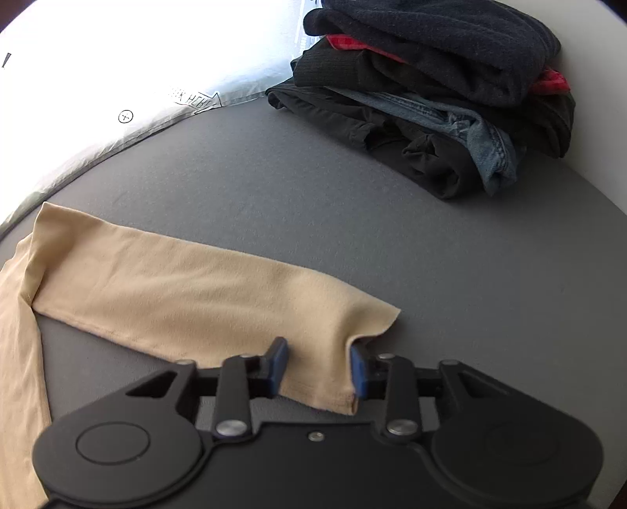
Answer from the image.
(1) Are the camera and the point at (x=515, y=201) separated by more than 10 cm?
Solution: yes
(2) In this image, is the point at (x=252, y=243) over 36 cm away from the camera?
Solution: no
(3) Is the distance from the camera to the point at (x=552, y=272) smaller than the distance from the camera to the point at (x=124, y=192)?
Solution: yes
